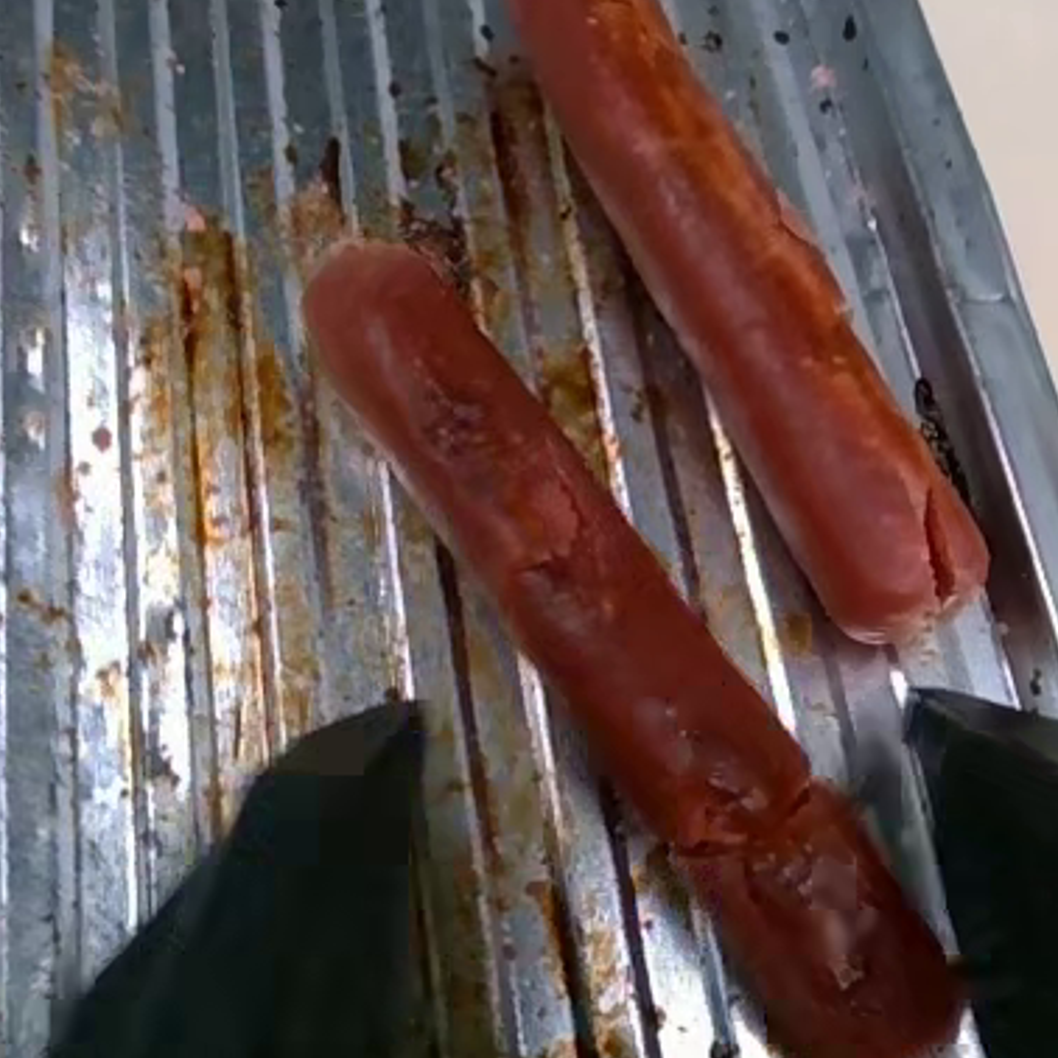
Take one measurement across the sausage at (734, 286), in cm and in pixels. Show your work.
Real size ≈ 1.7 cm
Endpoints: (671, 323), (812, 242)
Apparent size = √((812 - 671)² + (323 - 242)²) = 163 px
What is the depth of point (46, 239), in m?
0.128
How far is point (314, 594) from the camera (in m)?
0.116
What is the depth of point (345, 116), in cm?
13.5
